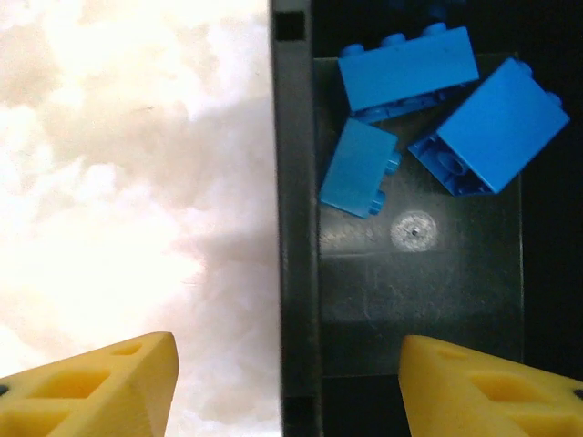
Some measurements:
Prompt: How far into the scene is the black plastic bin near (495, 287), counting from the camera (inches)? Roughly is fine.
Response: 6

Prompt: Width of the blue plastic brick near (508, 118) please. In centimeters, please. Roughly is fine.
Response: 3

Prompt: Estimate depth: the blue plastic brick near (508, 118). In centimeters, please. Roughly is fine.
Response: 13

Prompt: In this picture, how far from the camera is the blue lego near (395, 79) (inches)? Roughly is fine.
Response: 5

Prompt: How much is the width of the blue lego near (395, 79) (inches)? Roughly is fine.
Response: 2

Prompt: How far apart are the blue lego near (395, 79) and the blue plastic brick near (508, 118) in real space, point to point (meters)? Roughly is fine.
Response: 0.04

